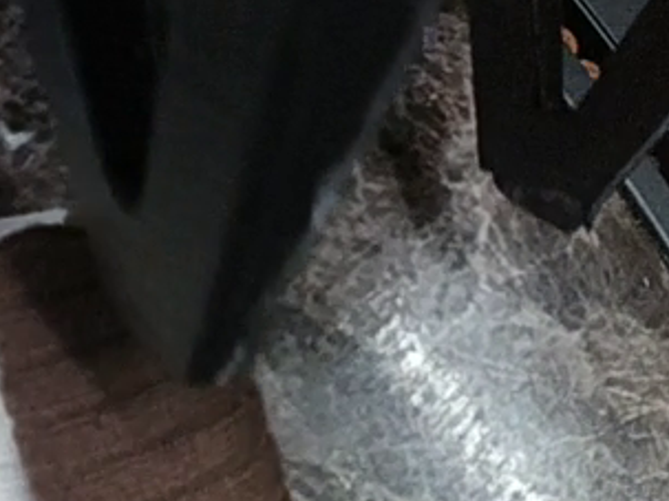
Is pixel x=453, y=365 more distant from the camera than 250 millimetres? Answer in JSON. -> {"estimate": false}
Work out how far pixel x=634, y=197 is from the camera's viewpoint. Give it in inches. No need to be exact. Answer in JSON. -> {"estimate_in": 5}
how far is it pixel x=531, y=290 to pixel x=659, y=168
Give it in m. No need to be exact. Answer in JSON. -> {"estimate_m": 0.04}
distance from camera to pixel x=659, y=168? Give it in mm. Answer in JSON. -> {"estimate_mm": 134}
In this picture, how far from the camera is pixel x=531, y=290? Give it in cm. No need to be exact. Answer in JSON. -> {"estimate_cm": 12}
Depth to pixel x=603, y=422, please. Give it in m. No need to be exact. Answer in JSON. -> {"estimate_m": 0.12}
